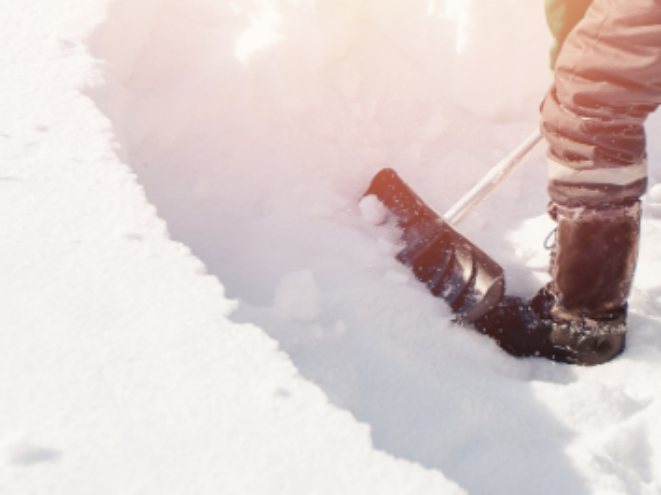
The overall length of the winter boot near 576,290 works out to 1.0 feet.
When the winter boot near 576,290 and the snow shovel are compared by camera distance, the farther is the snow shovel.
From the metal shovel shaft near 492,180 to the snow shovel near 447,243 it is 0.6 feet.
